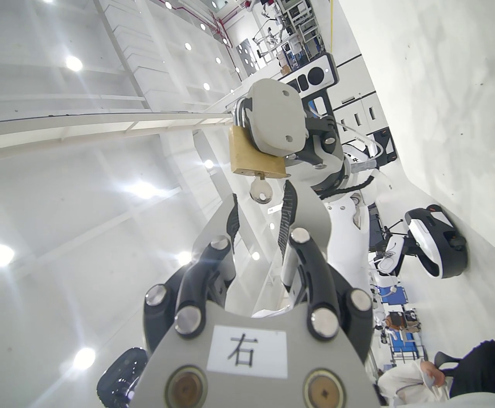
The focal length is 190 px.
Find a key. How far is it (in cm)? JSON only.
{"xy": [261, 192], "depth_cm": 13.1}
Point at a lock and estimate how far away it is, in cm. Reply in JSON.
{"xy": [253, 155], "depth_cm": 12.6}
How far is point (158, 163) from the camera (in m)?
3.575
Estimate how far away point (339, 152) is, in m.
0.174
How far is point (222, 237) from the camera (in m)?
0.091
